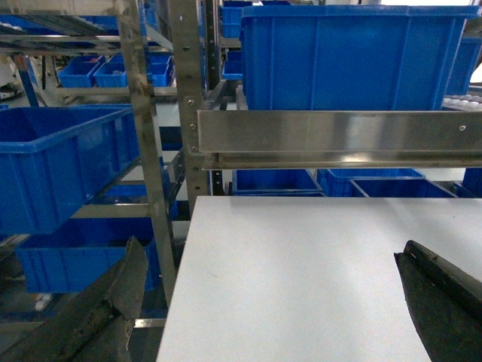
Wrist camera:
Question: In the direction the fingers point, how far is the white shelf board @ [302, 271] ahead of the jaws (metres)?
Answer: 0.240 metres or so.

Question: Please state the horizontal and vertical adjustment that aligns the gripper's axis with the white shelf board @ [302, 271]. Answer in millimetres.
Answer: It's 71 millimetres right and 258 millimetres down in the gripper's frame.

